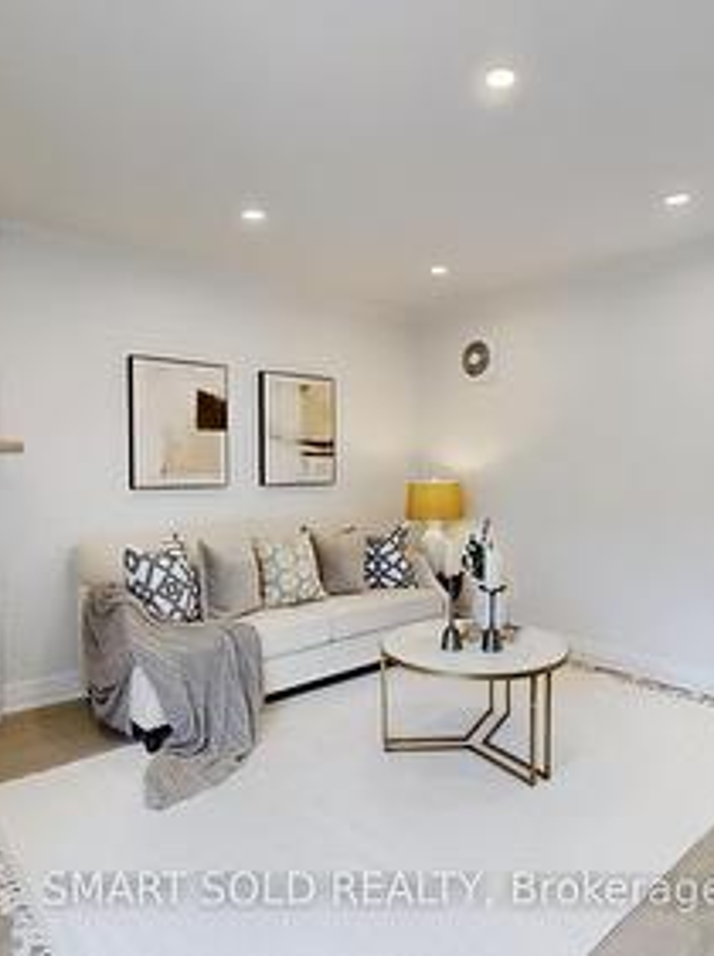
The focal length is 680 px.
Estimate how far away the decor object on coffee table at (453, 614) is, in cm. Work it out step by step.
Edge pixels: (451, 573), (451, 652)
Real size ≈ 33.8 cm
Apparent size = 652 - 573 = 79 px
Distance = focal length * real size / apparent size = 680 * 33.8 / 79 = 290.9 cm
